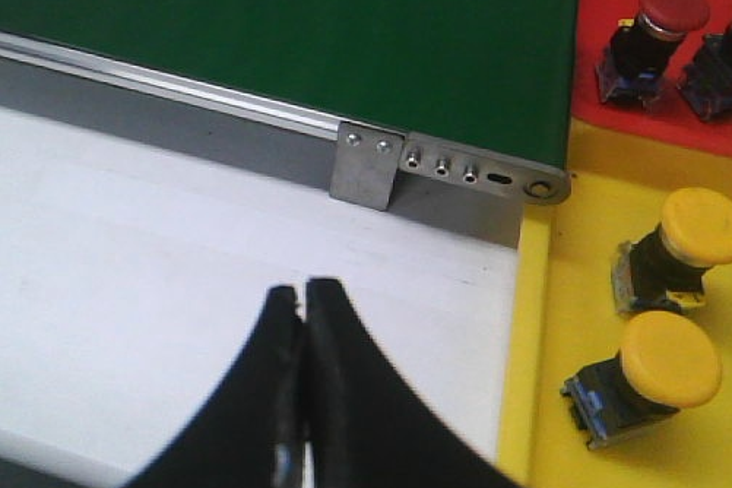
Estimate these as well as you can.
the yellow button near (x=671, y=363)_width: 37 millimetres
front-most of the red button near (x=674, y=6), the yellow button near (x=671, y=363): The yellow button
